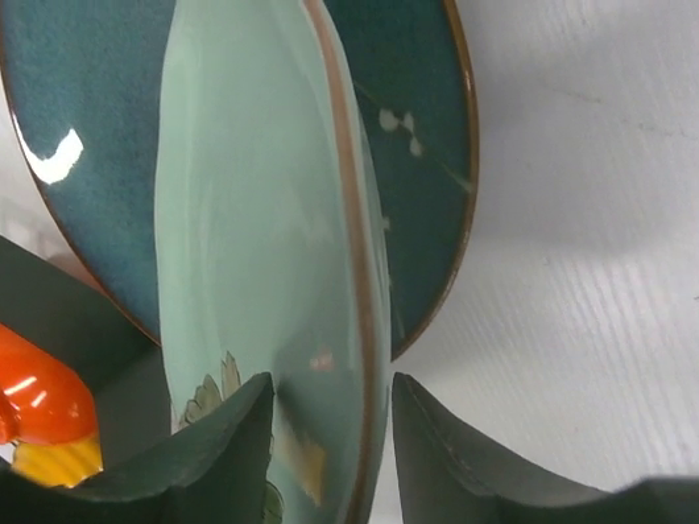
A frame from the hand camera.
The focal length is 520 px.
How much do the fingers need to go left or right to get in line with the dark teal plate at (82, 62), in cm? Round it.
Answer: 10 cm to the left.
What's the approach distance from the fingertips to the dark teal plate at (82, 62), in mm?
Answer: Approximately 139 mm.
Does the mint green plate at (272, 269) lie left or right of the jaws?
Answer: Left.
